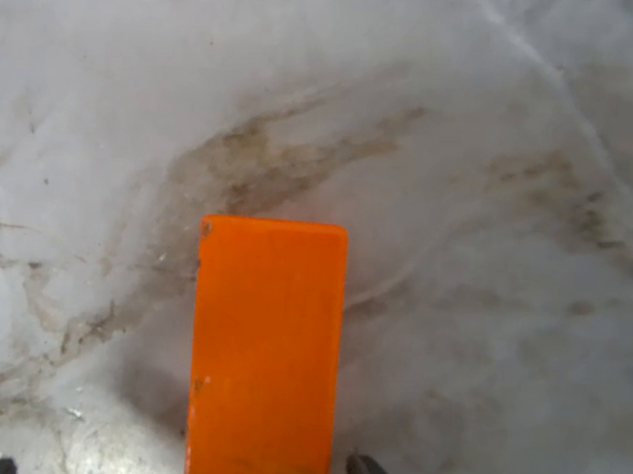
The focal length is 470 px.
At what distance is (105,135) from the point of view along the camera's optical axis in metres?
0.105

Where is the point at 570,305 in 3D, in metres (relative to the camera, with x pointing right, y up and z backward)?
(0.046, -0.012, -0.109)

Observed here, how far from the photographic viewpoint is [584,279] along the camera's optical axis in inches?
4.26

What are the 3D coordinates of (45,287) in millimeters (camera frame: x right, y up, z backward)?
(-69, -12, -107)

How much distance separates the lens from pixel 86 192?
0.348ft

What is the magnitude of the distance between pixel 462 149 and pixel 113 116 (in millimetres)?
77

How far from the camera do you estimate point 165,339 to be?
10.9 centimetres

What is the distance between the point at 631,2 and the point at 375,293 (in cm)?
6.9

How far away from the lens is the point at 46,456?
4.34 inches

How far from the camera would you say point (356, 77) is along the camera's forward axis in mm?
105

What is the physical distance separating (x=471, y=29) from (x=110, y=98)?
0.079m

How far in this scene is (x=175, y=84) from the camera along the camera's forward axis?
0.105m

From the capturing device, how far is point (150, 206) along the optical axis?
10.7 cm

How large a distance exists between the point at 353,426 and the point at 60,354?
72 mm
